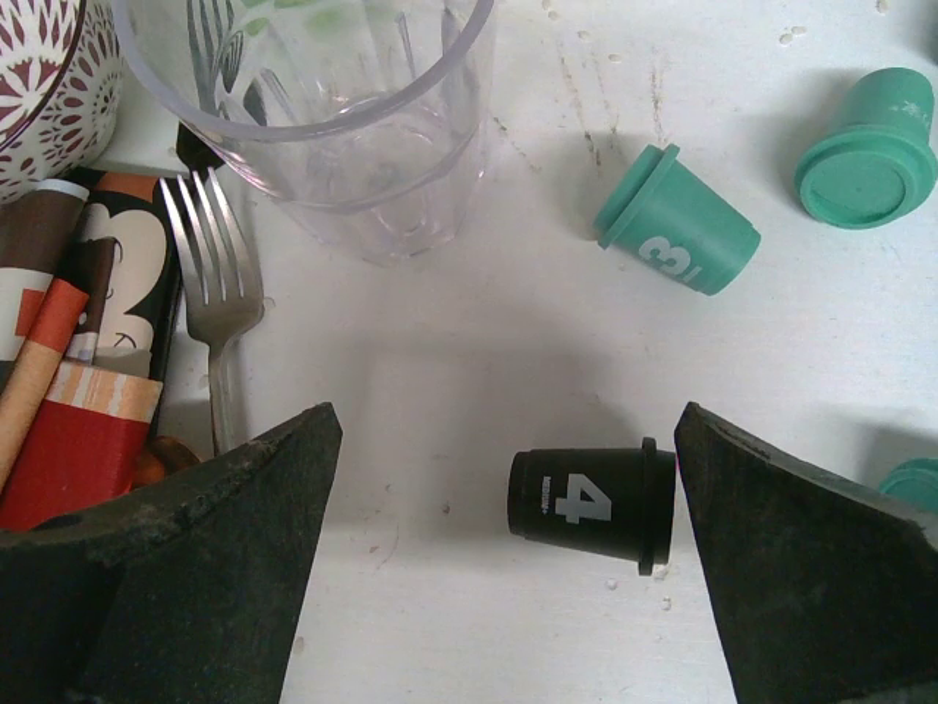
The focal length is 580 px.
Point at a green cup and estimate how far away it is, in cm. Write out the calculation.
Pixel: (663, 216)
Edges: (619, 183), (742, 268)
Size in the image = sqrt((742 - 619)^2 + (268 - 183)^2) = 150 px
True size ≈ 4.4 cm
Depth = focal length * true size / size in the image = 580 * 4.4 / 150 = 17.0 cm
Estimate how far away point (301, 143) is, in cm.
12.1
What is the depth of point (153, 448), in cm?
17.1
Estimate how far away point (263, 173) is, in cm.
14.0
